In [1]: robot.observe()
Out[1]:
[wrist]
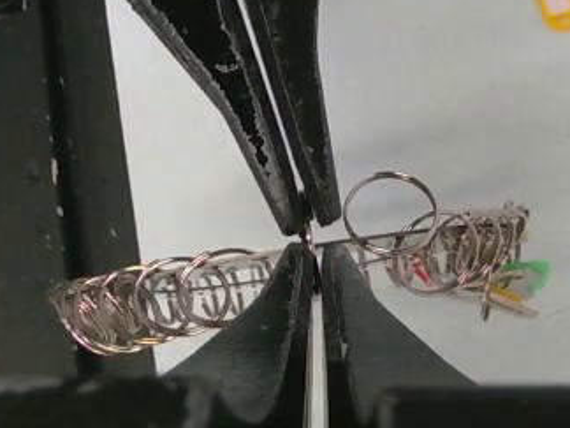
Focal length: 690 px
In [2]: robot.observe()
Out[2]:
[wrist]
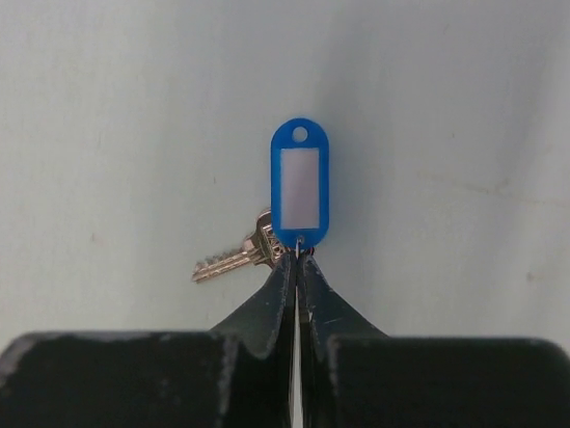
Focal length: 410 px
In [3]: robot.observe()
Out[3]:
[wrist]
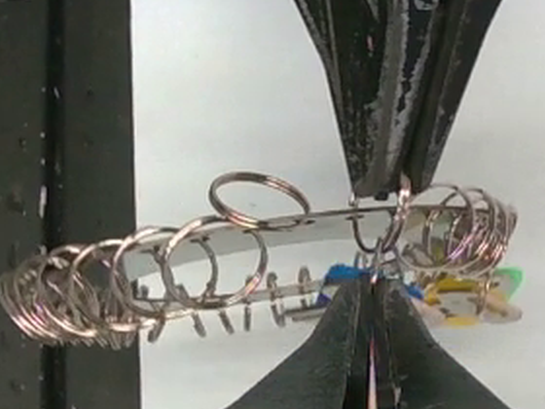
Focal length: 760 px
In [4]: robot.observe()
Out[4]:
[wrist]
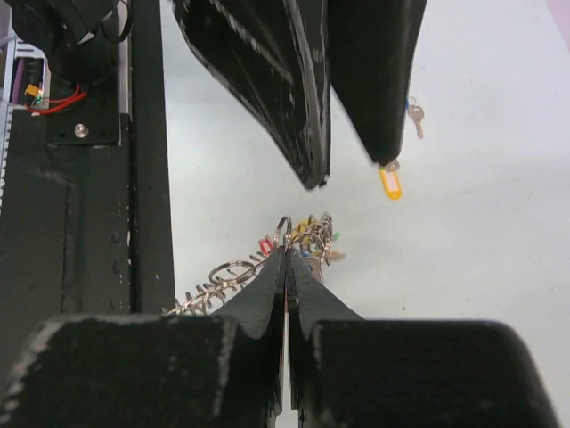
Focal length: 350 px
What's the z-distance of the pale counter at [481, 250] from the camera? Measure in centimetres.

Roughly 44.2 centimetres.

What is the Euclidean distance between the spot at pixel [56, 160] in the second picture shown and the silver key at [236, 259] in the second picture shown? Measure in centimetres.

Roughly 8.6 centimetres.

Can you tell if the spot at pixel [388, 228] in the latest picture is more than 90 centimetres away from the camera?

No.

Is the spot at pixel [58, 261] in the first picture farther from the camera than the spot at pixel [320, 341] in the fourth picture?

Yes.

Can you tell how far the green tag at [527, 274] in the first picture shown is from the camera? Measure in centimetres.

Roughly 37.2 centimetres.

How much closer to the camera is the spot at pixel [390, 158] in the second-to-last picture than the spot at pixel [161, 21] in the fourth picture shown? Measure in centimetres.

31.3 centimetres.

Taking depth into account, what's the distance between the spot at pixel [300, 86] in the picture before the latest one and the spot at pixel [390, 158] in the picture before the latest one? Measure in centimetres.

Roughly 27.4 centimetres.

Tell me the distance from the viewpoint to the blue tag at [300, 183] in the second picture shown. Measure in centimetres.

Roughly 14.6 centimetres.

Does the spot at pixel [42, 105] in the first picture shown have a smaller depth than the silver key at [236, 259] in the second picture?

No.

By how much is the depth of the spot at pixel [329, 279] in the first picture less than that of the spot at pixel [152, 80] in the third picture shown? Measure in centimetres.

29.0 centimetres.

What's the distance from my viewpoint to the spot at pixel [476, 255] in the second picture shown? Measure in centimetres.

Roughly 15.0 centimetres.

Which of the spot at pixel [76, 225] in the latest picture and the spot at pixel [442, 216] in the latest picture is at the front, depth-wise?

The spot at pixel [76, 225] in the latest picture.

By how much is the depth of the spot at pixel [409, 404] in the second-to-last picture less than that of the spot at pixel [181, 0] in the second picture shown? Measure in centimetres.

7.3 centimetres.

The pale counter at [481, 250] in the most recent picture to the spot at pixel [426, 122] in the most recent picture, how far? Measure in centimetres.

Roughly 19.1 centimetres.

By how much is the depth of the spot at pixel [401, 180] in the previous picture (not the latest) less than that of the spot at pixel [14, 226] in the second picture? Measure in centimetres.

2.6 centimetres.

